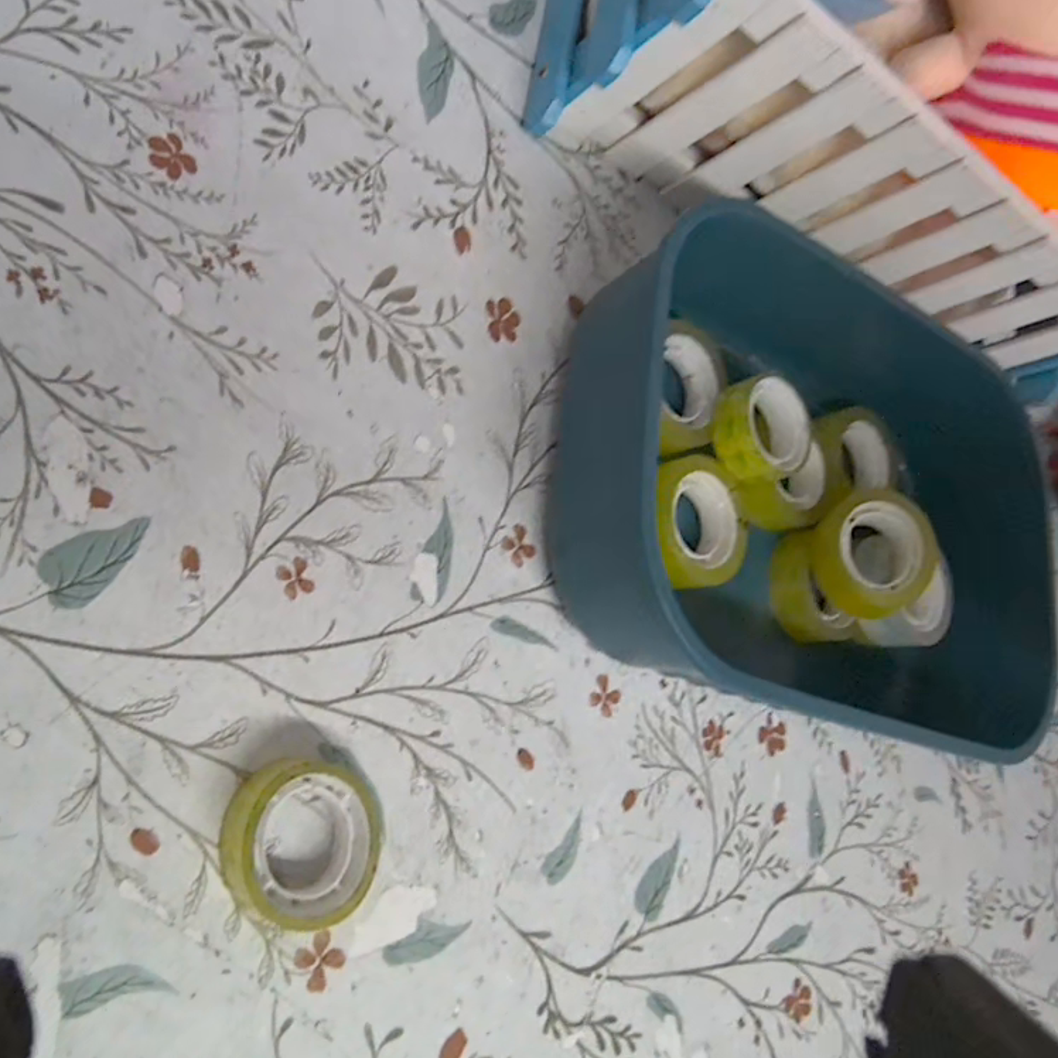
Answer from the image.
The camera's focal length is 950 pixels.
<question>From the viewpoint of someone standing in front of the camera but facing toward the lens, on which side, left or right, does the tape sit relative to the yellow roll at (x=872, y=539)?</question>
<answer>Right</answer>
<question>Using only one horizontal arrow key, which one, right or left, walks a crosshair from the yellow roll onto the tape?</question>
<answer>Left</answer>
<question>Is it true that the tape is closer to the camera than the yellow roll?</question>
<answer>Yes</answer>
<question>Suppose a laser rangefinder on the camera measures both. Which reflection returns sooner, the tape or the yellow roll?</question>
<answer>The tape</answer>
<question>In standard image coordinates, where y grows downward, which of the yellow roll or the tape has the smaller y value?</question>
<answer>The yellow roll</answer>
